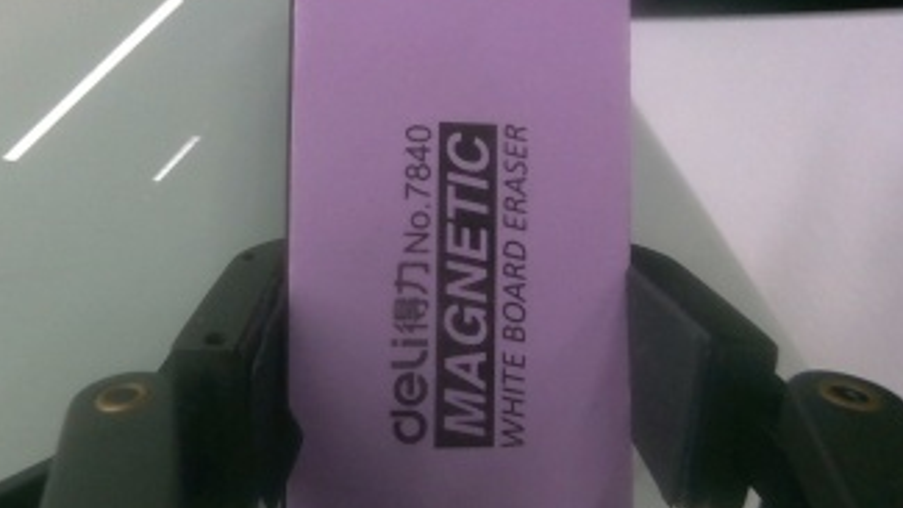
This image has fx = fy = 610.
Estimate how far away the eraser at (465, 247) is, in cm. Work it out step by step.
Physical span ≈ 4.6 cm
Opposite edges: (290, 247), (629, 247)
Apparent span = 629 − 290 = 339 px
Depth = focal length × physical span / apparent span = 610 × 4.6 / 339 = 8.3 cm
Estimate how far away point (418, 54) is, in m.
0.079
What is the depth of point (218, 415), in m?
0.066
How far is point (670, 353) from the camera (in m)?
0.071
